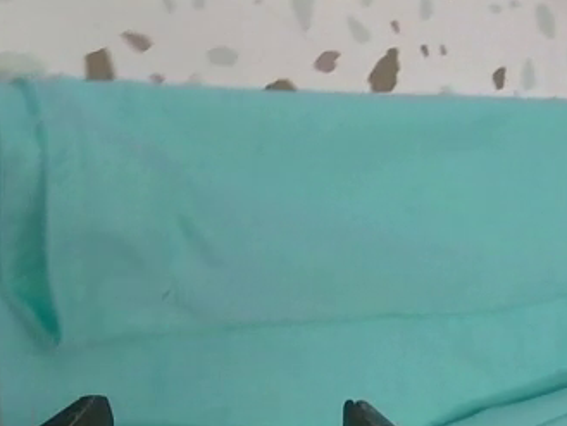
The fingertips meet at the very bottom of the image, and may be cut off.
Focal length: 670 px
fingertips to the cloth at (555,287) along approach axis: 0.166 meters
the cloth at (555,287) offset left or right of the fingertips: 0.168 meters right
